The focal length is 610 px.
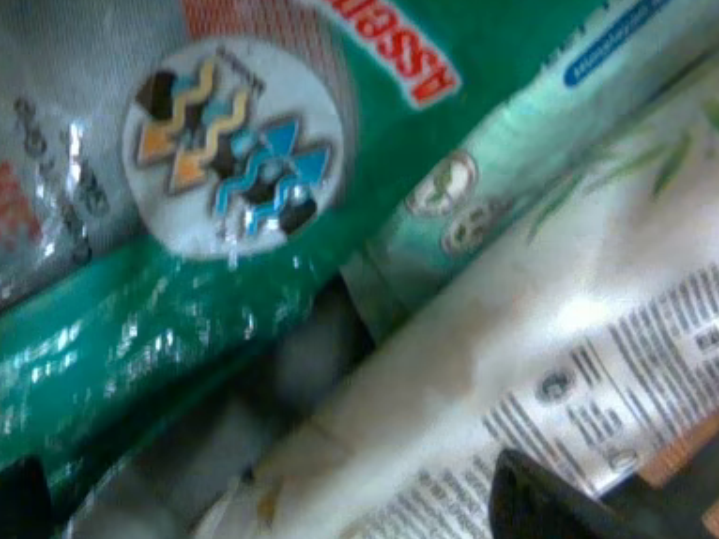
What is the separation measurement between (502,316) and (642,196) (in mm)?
31

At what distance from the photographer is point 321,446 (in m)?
0.106

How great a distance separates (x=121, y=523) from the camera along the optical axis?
4.08 inches

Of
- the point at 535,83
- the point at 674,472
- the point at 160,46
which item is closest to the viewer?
the point at 160,46

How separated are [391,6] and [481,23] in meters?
0.014

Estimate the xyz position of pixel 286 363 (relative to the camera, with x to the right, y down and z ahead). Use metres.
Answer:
(-0.014, 0.017, 0.110)

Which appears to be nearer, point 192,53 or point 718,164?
point 192,53

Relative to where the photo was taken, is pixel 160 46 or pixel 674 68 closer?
pixel 160 46

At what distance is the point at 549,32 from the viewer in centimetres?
9.7

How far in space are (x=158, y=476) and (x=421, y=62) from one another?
8.2 cm

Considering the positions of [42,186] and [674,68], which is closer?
[42,186]

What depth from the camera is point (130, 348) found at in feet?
0.295

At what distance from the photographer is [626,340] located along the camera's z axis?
0.116 m

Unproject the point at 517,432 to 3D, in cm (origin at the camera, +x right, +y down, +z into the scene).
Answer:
(2.8, 2.9, 11.4)

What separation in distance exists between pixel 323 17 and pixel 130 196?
0.121ft

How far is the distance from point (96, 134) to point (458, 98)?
53 millimetres

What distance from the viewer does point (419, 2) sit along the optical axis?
0.285 ft

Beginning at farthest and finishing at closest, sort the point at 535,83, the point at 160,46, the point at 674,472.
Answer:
the point at 674,472
the point at 535,83
the point at 160,46

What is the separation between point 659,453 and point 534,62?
0.084 m

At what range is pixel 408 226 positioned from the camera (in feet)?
0.356

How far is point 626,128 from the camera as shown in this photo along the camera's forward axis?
11.4 cm

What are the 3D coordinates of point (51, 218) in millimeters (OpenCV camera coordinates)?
(-45, -8, 84)

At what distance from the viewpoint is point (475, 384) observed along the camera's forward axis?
11.0 cm
